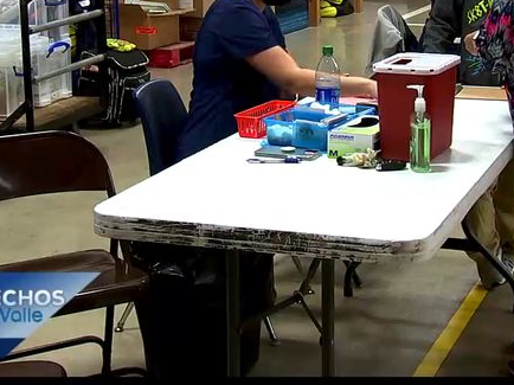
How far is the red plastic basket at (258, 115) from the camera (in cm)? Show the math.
Edges: (236, 126), (296, 103)
Real size ~ 18.7 cm
Apparent size = sqrt((296 - 236)**2 + (126 - 103)**2) = 64 px
Focal length ~ 990 px
Depth = focal length * real size / apparent size = 990 * 18.7 / 64 = 289.3 cm
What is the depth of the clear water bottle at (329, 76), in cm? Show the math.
Edges: (330, 44), (330, 108)
Real size ~ 19.4 cm
Apparent size = 108 - 44 = 64 px
Depth = focal length * real size / apparent size = 990 * 19.4 / 64 = 300.1 cm
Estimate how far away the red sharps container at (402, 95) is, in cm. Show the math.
Edges: (406, 52), (406, 162)
Real size ~ 28.3 cm
Apparent size = 162 - 52 = 110 px
Depth = focal length * real size / apparent size = 990 * 28.3 / 110 = 254.7 cm
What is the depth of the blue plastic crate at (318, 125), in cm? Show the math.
Edges: (277, 113), (374, 115)
Real size ~ 26.5 cm
Apparent size = sqrt((374 - 277)**2 + (115 - 113)**2) = 97 px
Depth = focal length * real size / apparent size = 990 * 26.5 / 97 = 270.5 cm
